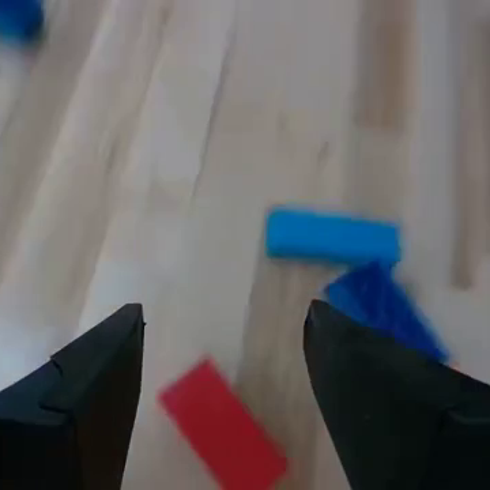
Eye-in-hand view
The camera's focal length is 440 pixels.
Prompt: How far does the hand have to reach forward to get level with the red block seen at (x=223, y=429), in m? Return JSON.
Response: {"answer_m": 0.059}

